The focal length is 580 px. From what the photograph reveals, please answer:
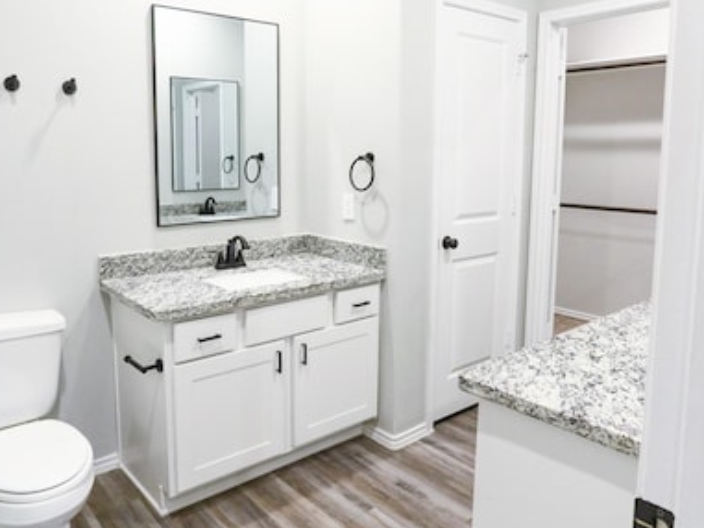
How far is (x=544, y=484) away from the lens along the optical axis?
1.27 m

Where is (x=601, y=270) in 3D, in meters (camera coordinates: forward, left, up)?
(4.58, -1.86, -0.03)

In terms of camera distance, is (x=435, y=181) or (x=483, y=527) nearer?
(x=483, y=527)

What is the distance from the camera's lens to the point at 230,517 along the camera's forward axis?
2.26 metres

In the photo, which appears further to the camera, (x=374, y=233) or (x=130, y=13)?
(x=374, y=233)

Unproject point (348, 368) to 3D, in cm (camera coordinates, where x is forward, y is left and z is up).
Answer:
(267, 3, -46)

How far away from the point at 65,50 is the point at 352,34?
1277 mm

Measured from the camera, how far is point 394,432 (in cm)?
283

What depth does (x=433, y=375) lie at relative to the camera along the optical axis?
299cm

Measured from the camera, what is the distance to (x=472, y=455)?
2792mm

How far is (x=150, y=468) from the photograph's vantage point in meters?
2.29

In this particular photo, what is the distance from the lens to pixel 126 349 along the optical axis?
2.36 m

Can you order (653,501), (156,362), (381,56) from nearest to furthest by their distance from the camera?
1. (653,501)
2. (156,362)
3. (381,56)

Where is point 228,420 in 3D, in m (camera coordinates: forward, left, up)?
(2.28, 0.48, -0.60)

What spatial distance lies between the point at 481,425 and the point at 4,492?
1322 mm

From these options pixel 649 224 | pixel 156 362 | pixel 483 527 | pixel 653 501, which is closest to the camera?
pixel 653 501

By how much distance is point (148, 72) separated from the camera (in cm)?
238

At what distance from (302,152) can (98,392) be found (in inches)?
59.0

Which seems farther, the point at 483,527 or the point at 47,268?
the point at 47,268

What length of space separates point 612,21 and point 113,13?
11.5 feet

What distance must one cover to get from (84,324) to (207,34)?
1378 millimetres

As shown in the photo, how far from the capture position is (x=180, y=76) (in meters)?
2.47

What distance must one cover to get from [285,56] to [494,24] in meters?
1.08
